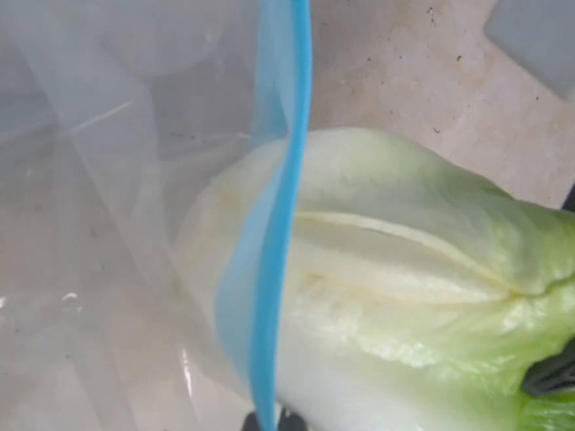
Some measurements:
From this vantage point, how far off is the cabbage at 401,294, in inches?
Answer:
4.1 inches
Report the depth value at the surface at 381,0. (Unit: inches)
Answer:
10.5 inches
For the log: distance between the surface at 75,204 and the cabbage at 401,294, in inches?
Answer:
5.9 inches
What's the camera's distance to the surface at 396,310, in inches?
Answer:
4.1 inches
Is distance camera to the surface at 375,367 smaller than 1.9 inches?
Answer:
no
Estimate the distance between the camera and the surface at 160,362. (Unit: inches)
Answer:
8.4 inches
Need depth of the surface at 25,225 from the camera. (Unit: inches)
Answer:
7.2 inches
